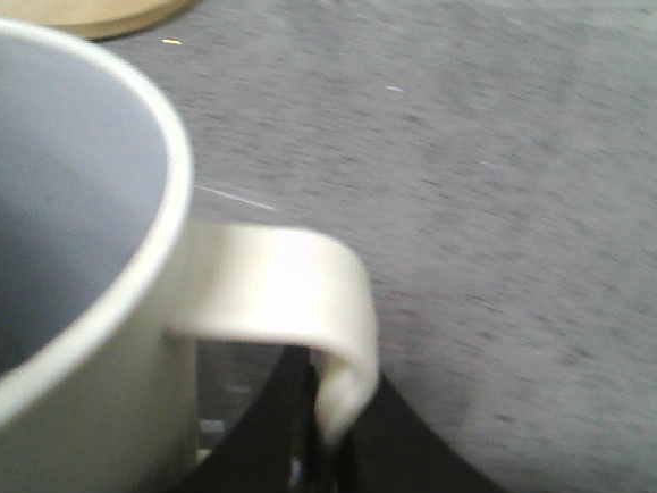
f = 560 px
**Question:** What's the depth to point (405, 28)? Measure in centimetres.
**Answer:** I'd say 28.9 centimetres.

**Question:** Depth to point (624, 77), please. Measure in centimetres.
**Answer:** Depth: 25.6 centimetres.

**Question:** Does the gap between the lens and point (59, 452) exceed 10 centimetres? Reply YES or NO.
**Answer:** NO.

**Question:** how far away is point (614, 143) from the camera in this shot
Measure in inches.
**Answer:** I'd say 8.9 inches.

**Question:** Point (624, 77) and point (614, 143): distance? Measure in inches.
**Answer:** That's roughly 2.0 inches.

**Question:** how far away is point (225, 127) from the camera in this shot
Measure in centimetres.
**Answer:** About 23.4 centimetres from the camera.

